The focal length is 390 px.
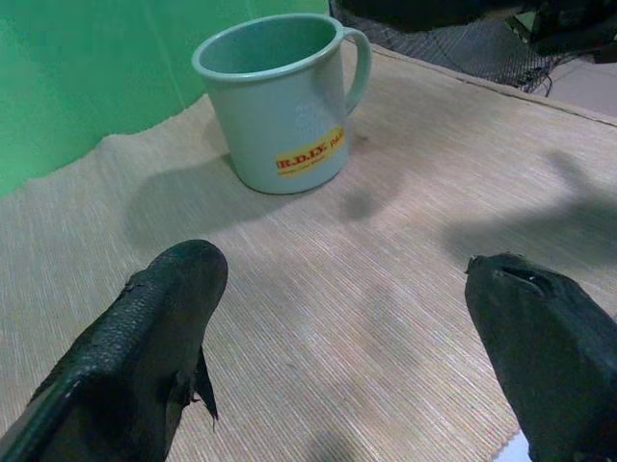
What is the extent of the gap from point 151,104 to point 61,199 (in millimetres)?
104

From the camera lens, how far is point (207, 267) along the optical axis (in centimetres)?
9.3

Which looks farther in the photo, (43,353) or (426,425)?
(43,353)

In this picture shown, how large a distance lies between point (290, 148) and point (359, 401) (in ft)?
0.435

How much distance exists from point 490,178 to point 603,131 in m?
0.081

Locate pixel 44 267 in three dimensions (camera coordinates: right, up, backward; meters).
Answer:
(-0.160, -0.021, -0.235)

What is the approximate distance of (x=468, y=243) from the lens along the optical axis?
197 mm

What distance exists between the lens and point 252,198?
24.5 cm

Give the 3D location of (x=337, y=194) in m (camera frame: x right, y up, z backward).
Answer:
(0.017, 0.022, -0.236)

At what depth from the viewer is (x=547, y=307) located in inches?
2.79

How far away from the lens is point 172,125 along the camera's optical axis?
0.317 metres

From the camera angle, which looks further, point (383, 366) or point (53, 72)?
point (53, 72)

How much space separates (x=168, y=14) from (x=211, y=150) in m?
0.111

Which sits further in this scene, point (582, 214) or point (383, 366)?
point (582, 214)

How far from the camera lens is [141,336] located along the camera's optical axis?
6.3 centimetres

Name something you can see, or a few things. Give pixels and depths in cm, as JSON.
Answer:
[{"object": "mug", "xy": [280, 102], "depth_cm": 19.6}]

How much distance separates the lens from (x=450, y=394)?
15.1 centimetres

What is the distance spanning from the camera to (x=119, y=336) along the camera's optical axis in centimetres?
6.2
